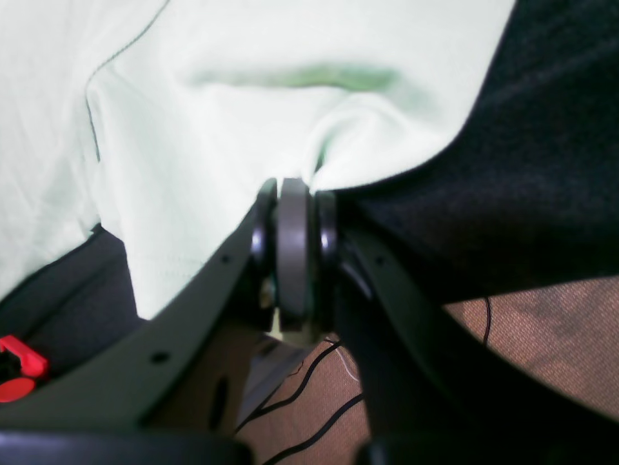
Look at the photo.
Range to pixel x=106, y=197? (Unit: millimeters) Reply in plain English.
Pixel x=106, y=197 sits about 167 millimeters away.
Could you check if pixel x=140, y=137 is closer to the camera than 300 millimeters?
yes
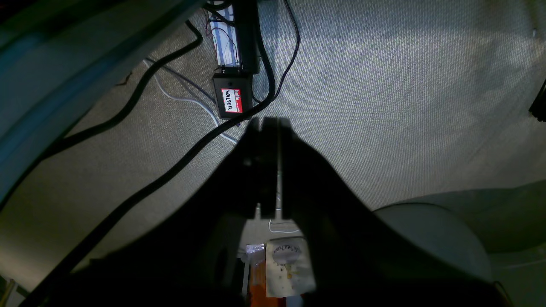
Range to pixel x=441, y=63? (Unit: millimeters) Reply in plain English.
Pixel x=441, y=63 sits about 308 millimeters away.
